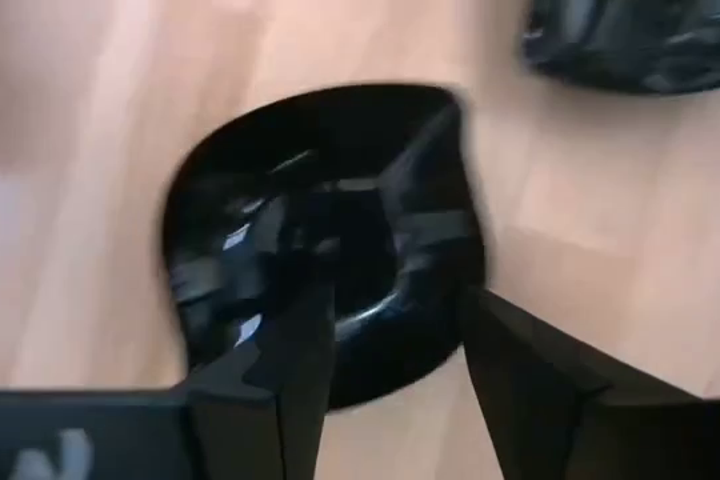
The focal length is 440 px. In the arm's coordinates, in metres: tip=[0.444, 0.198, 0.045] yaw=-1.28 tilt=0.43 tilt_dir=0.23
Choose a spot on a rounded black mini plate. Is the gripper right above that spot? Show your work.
Rounded black mini plate: pixel (315, 240)
Going straight down, the gripper lands at: (393, 308)
Gap right in the picture ≈ -0.024 m
Gap up in the picture ≈ 0.021 m
Picture right, in the arm's axes = (cos(yaw), sin(yaw)) = (cos(-1.28), sin(-1.28)) = (0.287, -0.958)
Picture up, in the arm's axes = (-sin(yaw), cos(yaw)) = (0.958, 0.287)
Move = gap right * picture right + gap up * picture up = -0.024 * (0.287, -0.958) + 0.021 * (0.958, 0.287) = (0.013, 0.029) m
New position = tip + move = (0.444, 0.198) + (0.013, 0.029) = (0.457, 0.227) m
Length of the move = sqrt(0.013^2 + 0.029^2) = 0.032 m
Lined up (within 0.02 m)? 0.032 >= 0.02, so no
